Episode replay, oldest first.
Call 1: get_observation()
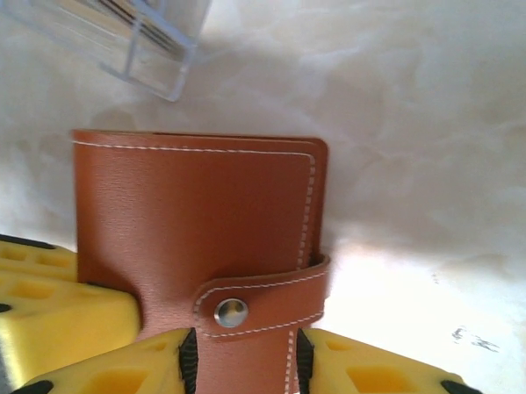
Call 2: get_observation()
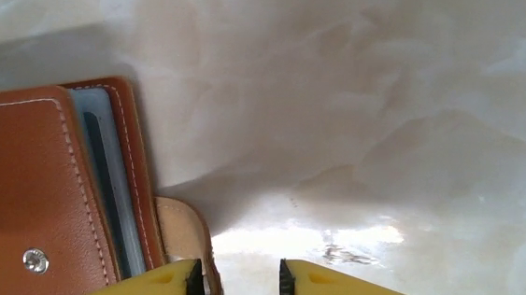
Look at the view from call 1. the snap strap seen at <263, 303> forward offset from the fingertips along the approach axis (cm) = 2
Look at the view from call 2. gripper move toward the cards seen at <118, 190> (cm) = left: 4, up: 1, forward: 2
